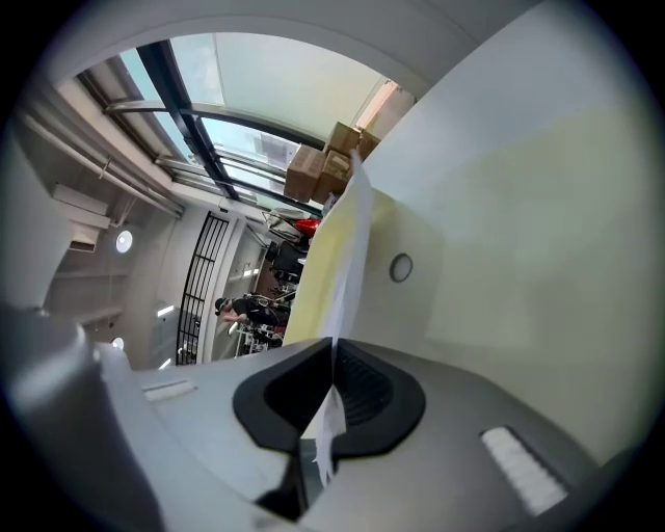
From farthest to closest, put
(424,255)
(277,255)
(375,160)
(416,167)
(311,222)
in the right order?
(311,222) > (277,255) > (375,160) > (416,167) > (424,255)

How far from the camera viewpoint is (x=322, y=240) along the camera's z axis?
290mm

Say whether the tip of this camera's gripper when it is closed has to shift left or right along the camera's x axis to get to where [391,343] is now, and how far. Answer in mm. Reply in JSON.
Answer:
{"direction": "right", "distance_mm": 58}

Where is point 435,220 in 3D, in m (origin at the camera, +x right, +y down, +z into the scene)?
(0.093, -0.037, 0.128)

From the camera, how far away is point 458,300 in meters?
0.090

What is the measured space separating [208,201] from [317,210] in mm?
2816

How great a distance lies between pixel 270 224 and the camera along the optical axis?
2.716 m

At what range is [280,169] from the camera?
185.1 cm

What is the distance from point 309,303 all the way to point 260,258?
21.129 feet

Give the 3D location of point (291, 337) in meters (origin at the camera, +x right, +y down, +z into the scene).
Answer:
(-0.089, 0.157, 0.299)

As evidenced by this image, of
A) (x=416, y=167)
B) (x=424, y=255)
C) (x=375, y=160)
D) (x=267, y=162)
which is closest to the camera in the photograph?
(x=424, y=255)

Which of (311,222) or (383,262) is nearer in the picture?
(383,262)

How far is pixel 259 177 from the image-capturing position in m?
2.142

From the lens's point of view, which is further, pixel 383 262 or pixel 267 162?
pixel 267 162

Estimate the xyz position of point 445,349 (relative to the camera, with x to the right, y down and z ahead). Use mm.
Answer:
(76, 61, 86)

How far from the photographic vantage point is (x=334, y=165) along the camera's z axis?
76.7cm

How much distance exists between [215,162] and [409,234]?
3003 mm

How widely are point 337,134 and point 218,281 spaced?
4890mm

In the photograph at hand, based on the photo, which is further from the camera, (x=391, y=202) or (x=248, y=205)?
(x=248, y=205)

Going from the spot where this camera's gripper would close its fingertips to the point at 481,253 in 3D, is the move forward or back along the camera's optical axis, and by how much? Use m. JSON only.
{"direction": "back", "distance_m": 0.023}

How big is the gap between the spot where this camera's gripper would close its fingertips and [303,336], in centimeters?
23.0

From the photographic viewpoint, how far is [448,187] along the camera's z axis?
122mm

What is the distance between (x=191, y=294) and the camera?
12.589 feet

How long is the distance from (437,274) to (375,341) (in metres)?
0.089

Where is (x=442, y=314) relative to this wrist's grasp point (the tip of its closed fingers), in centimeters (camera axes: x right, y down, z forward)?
(8.5, -1.4, -0.8)

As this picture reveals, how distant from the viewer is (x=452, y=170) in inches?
4.71

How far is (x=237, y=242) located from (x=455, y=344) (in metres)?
5.091
